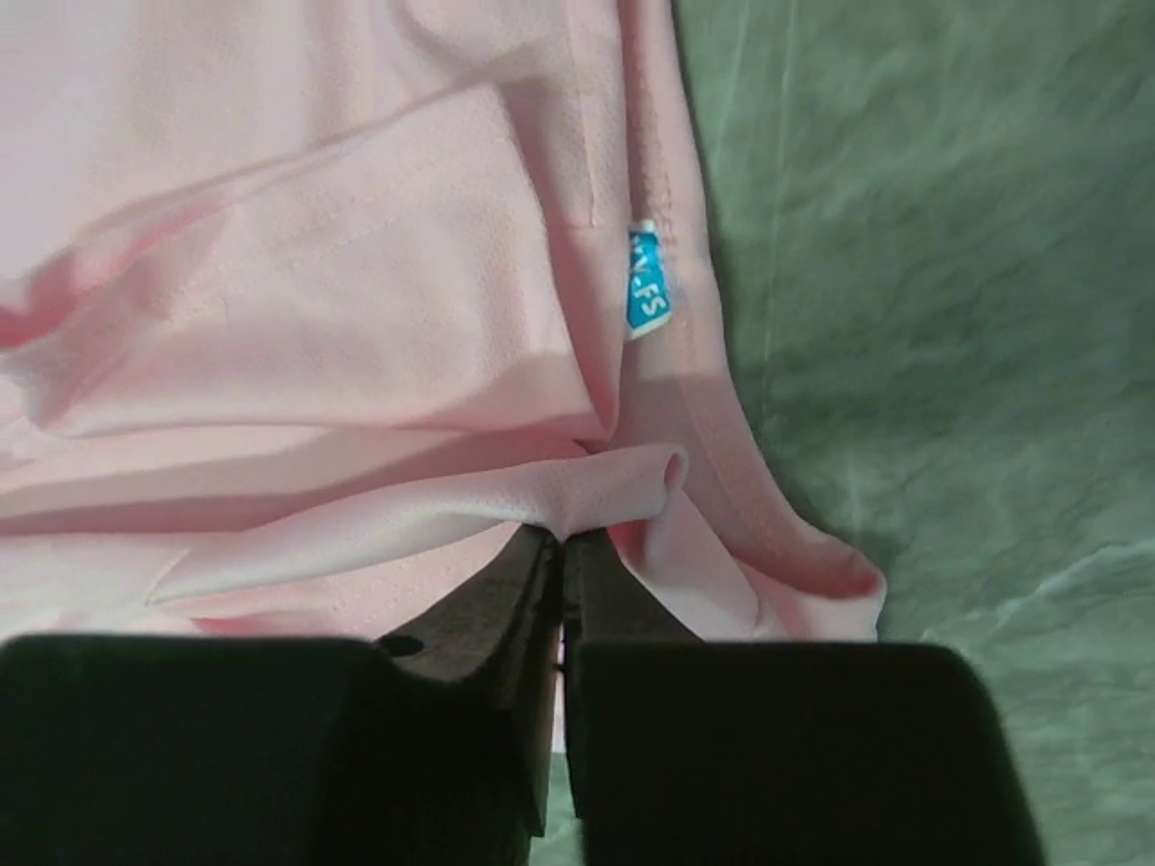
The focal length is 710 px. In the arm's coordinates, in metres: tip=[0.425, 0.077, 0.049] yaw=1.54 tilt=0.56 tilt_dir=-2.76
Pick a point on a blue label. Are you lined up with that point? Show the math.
Blue label: at (646, 305)
Going straight down, the gripper lands at: (595, 470)
Offset right in the picture: about 0.012 m
Offset up in the picture: about 0.040 m
Picture right, in the arm's axes = (cos(yaw), sin(yaw)) = (cos(1.54), sin(1.54)) = (0.031, 1.000)
Picture up, in the arm's axes = (-sin(yaw), cos(yaw)) = (-1.000, 0.031)
Move = offset right * picture right + offset up * picture up = 0.012 * (0.031, 1.000) + 0.040 * (-1.000, 0.031) = (-0.040, 0.013) m
New position = tip + move = (0.425, 0.077) + (-0.040, 0.013) = (0.385, 0.090) m
Distance to move = sqrt((-0.040)^2 + 0.013^2) = 0.042 m
Lined up (within 0.02 m)? 0.042 >= 0.02, so no
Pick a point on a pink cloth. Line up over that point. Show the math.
Pink cloth: at (314, 257)
Going straight down, the gripper lands at: (595, 470)
Offset right in the picture: about -0.068 m
Offset up in the picture: about 0.049 m
Picture right, in the arm's axes = (cos(yaw), sin(yaw)) = (cos(1.54), sin(1.54)) = (0.031, 1.000)
Picture up, in the arm's axes = (-sin(yaw), cos(yaw)) = (-1.000, 0.031)
Move = offset right * picture right + offset up * picture up = -0.068 * (0.031, 1.000) + 0.049 * (-1.000, 0.031) = (-0.051, -0.066) m
New position = tip + move = (0.425, 0.077) + (-0.051, -0.066) = (0.374, 0.011) m
Distance to move = sqrt((-0.051)^2 + (-0.066)^2) = 0.083 m
Lined up already (within 0.02 m)? 0.083 >= 0.02, so no
